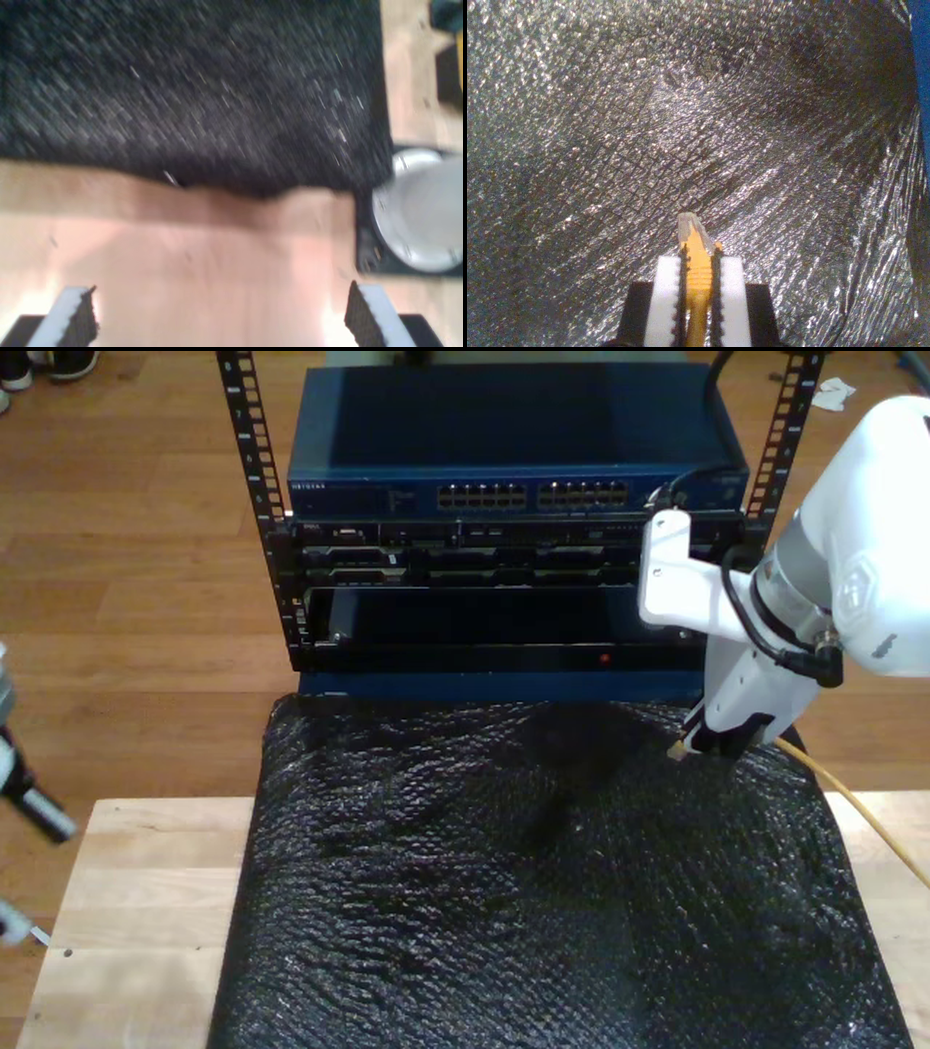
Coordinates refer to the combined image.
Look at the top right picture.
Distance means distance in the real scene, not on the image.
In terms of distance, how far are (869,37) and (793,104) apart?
0.069 metres

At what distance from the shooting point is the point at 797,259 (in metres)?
0.308

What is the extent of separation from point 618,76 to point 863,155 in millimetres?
177

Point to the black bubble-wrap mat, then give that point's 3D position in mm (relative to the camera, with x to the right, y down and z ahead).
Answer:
(684, 123), at (-13, -32, 293)

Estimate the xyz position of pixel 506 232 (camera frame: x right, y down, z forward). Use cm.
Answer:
(-12.7, 3.9, 28.5)

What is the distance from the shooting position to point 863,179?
0.313 metres

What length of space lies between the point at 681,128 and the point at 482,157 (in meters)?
0.127

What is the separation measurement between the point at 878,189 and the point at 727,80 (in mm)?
132

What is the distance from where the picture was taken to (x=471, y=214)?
281mm

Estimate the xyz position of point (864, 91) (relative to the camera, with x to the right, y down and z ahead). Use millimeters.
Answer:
(112, -56, 308)

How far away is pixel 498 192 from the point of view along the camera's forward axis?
0.282 m

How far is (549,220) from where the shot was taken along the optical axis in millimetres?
288

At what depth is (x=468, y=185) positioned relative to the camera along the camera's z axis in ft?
0.916

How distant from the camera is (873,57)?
0.307 meters

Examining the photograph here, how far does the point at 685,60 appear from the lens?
11.38 inches

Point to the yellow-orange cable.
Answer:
[696,278]
